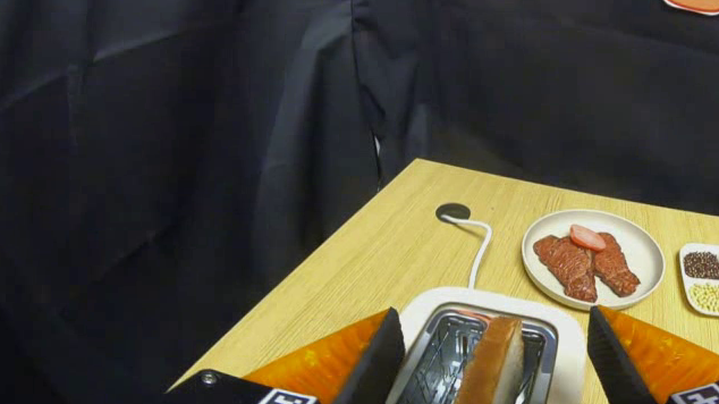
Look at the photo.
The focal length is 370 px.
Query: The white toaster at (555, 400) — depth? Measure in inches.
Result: 6.1 in
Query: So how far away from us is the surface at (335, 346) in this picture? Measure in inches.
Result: 5.0 in
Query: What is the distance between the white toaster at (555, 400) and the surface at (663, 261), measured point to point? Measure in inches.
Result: 14.1 in
